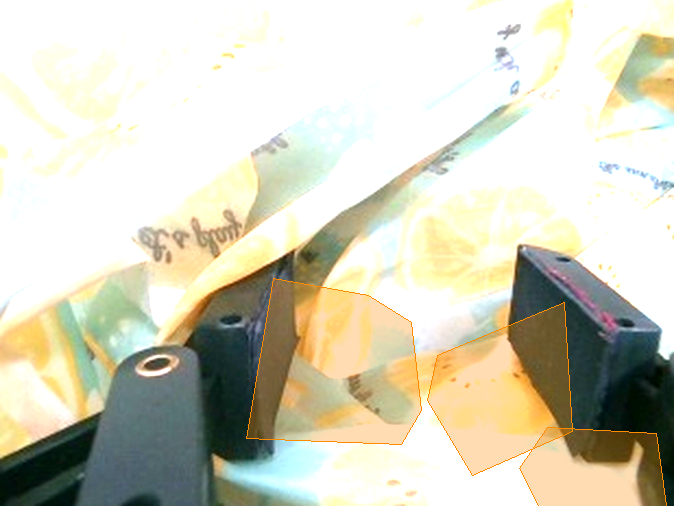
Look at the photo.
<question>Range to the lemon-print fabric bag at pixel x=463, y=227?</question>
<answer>Around 11.5 centimeters</answer>
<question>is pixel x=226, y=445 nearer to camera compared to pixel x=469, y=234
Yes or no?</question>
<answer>Yes</answer>
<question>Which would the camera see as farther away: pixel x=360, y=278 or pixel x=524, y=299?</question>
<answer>Pixel x=360, y=278</answer>
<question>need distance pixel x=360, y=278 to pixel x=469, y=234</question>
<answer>Around 2.9 centimeters</answer>
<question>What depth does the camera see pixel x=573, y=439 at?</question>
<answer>Around 7.6 centimeters</answer>
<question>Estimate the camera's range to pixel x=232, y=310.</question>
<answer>Around 7.2 centimeters</answer>
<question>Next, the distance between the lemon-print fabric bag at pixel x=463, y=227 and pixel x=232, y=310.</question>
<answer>Around 6.5 centimeters</answer>
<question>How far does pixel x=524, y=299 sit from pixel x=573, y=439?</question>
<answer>Around 2.6 centimeters</answer>
